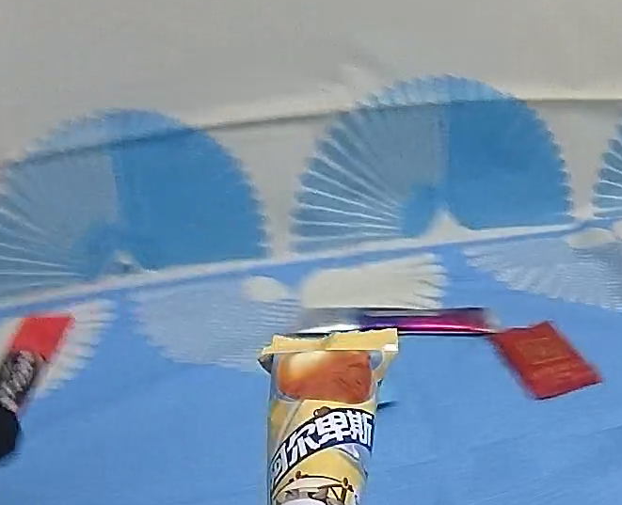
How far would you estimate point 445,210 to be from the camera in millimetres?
653

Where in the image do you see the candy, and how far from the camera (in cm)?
(324, 443), 13.9 cm

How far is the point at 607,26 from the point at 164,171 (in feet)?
1.47

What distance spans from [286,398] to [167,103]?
1.650 feet

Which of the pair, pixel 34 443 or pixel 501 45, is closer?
pixel 34 443

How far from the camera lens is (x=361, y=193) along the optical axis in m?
0.64

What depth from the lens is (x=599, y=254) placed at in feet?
1.98

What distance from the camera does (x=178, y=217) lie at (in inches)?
24.89

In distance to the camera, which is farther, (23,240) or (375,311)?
(23,240)

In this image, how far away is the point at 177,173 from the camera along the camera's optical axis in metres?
0.62

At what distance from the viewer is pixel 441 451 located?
411 millimetres

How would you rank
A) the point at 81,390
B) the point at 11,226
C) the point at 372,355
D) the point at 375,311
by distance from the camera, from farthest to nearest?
1. the point at 11,226
2. the point at 375,311
3. the point at 81,390
4. the point at 372,355

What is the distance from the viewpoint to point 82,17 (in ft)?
1.92

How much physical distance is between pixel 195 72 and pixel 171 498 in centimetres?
37.2

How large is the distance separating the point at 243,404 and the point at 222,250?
0.20 meters

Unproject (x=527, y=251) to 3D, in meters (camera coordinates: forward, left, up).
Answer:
(0.626, -0.197, 0.005)

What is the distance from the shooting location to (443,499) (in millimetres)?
374

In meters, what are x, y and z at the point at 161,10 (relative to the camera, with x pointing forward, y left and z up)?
(0.592, 0.130, 0.218)
